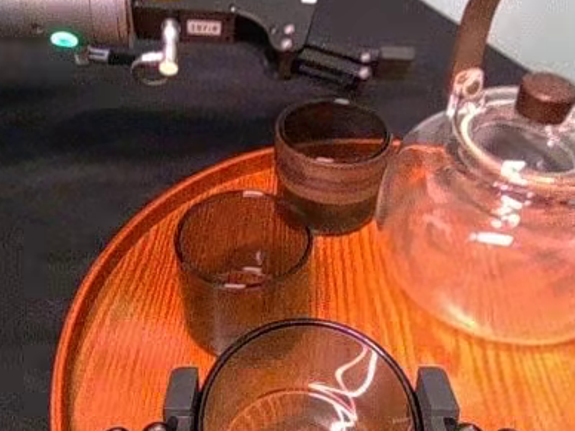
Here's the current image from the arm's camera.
From where the picture was taken, pixel <48, 171> is about 41 cm away.
Looking through the camera, pixel <267, 25> is about 31 cm away.
The 3D distance between pixel <48, 171> and pixel <282, 67> comes to 20 cm.
Pixel <466, 113> has a depth from the camera of 30 cm.
Seen from the camera, pixel <429, 94> lies at a depth of 50 cm.
The camera is separated from pixel <535, 412> by 28 cm.
Comparing how far pixel <282, 67> and pixel <430, 391> are from the camera, the nearer is pixel <430, 391>.
The distance separating pixel <430, 391> and pixel <466, 113> is roughly 18 cm.
